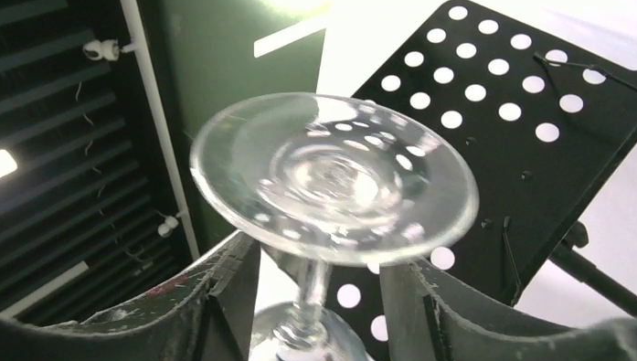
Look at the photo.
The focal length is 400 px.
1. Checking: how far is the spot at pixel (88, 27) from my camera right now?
Maybe 153.3 cm.
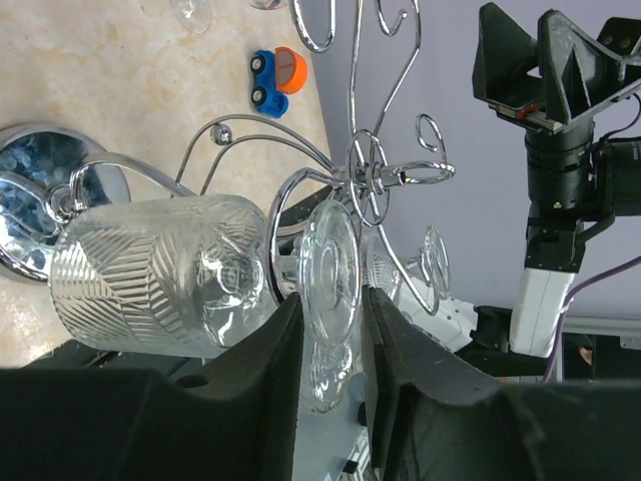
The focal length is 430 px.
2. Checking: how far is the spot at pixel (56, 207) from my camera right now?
Maybe 38.9 cm.
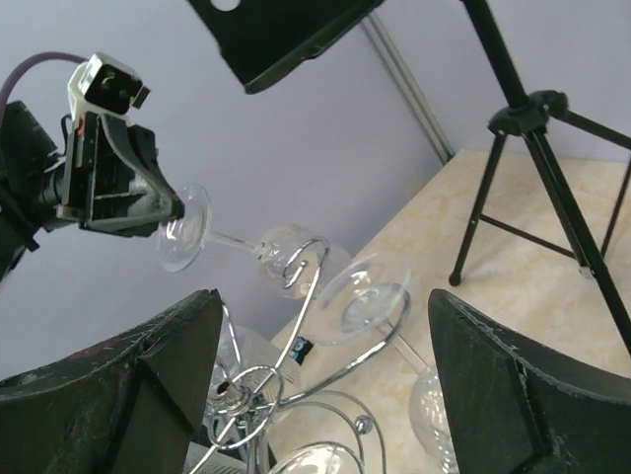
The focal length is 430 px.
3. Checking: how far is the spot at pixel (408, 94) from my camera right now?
Maybe 93.8 cm.
